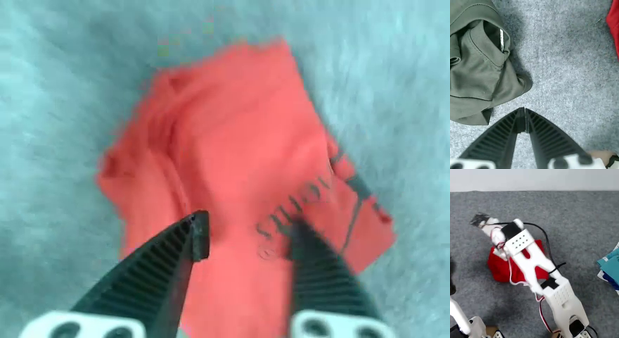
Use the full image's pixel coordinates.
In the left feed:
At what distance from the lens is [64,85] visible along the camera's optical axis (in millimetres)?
188

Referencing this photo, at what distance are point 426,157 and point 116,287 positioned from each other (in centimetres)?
21.4

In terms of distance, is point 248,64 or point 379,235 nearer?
point 248,64

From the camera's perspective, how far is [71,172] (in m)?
0.198

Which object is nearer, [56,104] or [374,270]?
[56,104]

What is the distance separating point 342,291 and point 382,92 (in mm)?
162

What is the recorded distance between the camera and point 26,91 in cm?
18.7

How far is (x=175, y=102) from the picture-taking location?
191 mm

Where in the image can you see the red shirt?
(232, 162)

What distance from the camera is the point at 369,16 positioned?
199 millimetres

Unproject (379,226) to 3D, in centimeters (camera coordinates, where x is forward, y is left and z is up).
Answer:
(22.0, -10.2, -3.9)

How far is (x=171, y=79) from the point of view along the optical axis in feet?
0.622

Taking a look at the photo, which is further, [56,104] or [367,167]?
[367,167]

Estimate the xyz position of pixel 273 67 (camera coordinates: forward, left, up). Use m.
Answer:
(0.193, -0.025, 0.062)

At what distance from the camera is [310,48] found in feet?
0.651

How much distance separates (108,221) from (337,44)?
0.603ft

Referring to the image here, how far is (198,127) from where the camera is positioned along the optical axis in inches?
7.51
